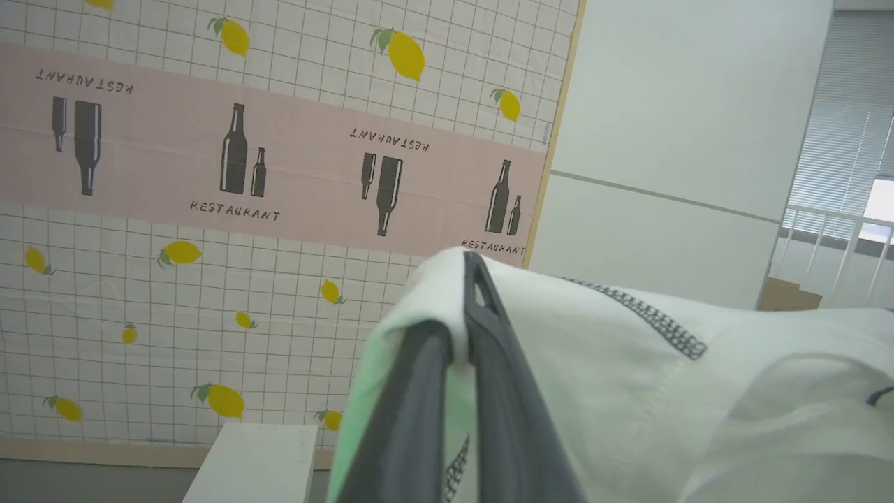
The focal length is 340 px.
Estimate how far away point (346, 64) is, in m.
0.70
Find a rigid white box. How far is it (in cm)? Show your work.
Position in the image: (255, 462)
Edges: (203, 462), (313, 462)
Apparent span = 313 - 203 = 110 px
Physical span: about 22.4 cm
Distance from the camera = focal length * physical span / apparent span = 340 * 22.4 / 110 = 69.2 cm
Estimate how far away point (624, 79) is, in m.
1.04
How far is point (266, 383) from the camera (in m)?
0.81
